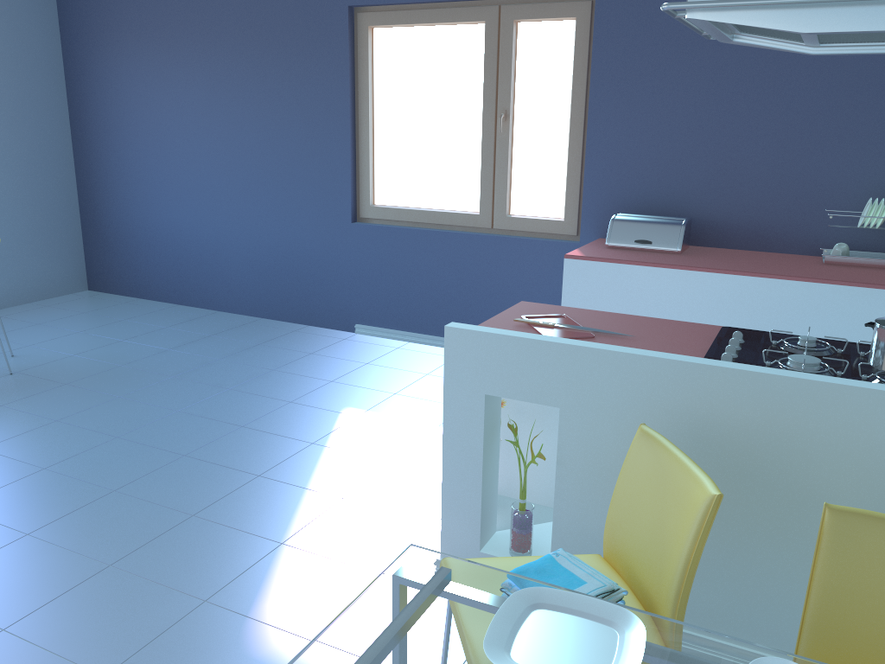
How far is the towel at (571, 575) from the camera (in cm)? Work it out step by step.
Edge pixels: (500, 586), (627, 593)
Physical size ≈ 26.4 cm
Size in pixels = √((627 − 500)² + (593 − 586)²) = 127 px
Focal length ≈ 770 px
Distance = focal length × physical size ÷ size in pixels = 770 × 26.4 ÷ 127 = 160.1 cm
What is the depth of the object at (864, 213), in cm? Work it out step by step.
Edge pixels: (871, 198), (859, 227)
Physical size ≈ 14.0 cm
Size in pixels = √((871 − 859)² + (227 − 198)²) = 31 px
Distance = focal length × physical size ÷ size in pixels = 770 × 14.0 ÷ 31 = 347.7 cm
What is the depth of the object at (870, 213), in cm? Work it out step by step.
Edge pixels: (873, 202), (867, 227)
Physical size ≈ 11.4 cm
Size in pixels = √((873 − 867)² + (227 − 202)²) = 26 px
Distance = focal length × physical size ÷ size in pixels = 770 × 11.4 ÷ 26 = 337.6 cm
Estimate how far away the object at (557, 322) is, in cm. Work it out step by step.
Edge pixels: (515, 319), (594, 336)
Physical size ≈ 24.3 cm
Size in pixels = √((594 − 515)² + (336 − 319)²) = 81 px
Distance = focal length × physical size ÷ size in pixels = 770 × 24.3 ÷ 81 = 231.0 cm
